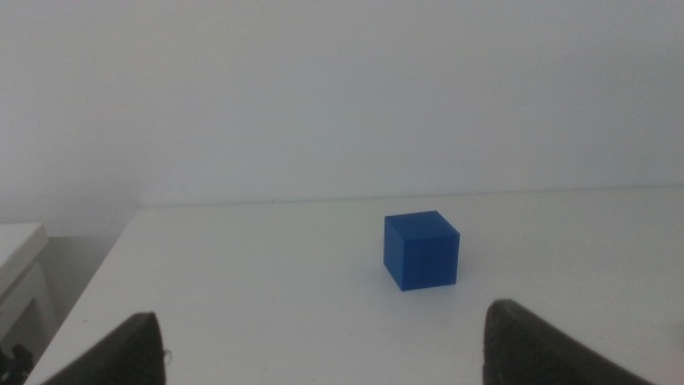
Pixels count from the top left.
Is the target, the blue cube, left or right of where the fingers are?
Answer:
Right.
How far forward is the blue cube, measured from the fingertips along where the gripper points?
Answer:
12.1 in.
